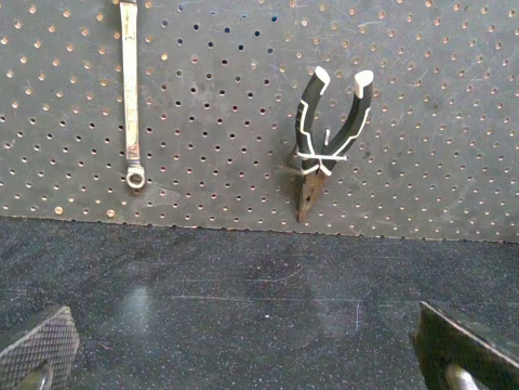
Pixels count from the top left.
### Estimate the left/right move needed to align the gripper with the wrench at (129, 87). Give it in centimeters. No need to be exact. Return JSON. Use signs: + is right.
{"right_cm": -11}

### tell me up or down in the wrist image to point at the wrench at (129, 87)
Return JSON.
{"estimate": "up"}

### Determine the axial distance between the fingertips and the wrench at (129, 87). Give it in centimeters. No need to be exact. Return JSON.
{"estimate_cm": 25}

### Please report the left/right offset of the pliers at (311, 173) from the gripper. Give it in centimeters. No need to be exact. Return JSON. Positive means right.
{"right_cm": 6}

